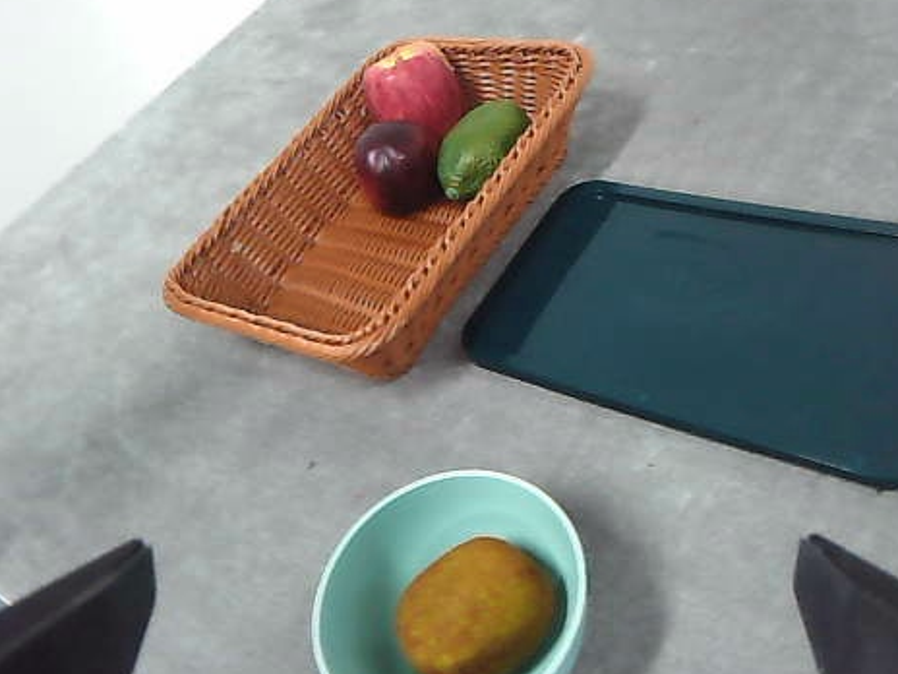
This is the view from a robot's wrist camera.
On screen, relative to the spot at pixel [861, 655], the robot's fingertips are higher.
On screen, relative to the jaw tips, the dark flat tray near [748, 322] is higher.
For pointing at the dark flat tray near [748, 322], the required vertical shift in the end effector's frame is down.
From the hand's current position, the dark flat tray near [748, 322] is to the right.
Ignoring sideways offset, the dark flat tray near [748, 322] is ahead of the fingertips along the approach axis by 13.6 in.
